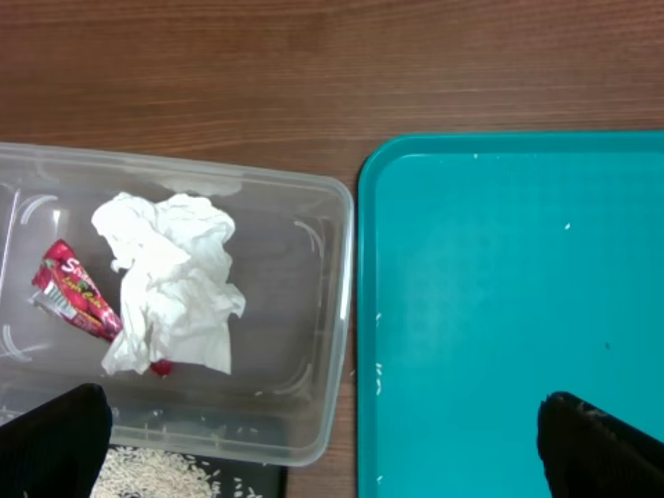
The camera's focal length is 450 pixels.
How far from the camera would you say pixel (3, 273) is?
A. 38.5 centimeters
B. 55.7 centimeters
A
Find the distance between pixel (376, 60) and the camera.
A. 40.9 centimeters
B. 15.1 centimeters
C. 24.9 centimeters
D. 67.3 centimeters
A
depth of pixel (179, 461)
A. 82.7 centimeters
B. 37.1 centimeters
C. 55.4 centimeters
B
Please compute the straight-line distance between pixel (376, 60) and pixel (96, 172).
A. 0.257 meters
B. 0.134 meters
A
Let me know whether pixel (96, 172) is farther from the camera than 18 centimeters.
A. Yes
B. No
A
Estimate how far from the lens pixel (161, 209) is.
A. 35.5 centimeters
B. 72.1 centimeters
A
